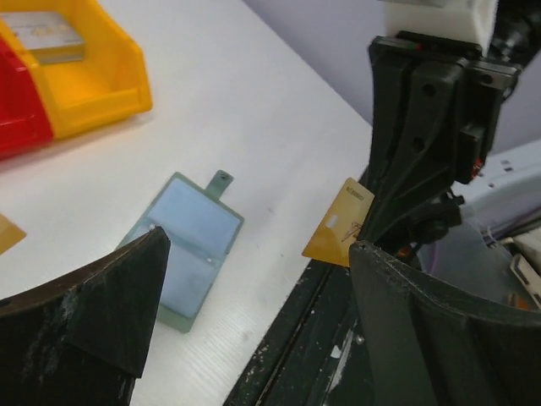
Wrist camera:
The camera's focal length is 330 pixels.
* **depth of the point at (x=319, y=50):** 0.72 meters
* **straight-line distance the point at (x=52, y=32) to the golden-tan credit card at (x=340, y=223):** 0.41 meters
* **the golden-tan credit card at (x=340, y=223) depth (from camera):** 0.21 meters
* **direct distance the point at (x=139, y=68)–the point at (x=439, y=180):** 0.34 meters
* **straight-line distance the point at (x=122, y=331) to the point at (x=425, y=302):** 0.09 meters
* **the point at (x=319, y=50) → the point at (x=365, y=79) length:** 0.12 meters
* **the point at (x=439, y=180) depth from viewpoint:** 0.23 meters
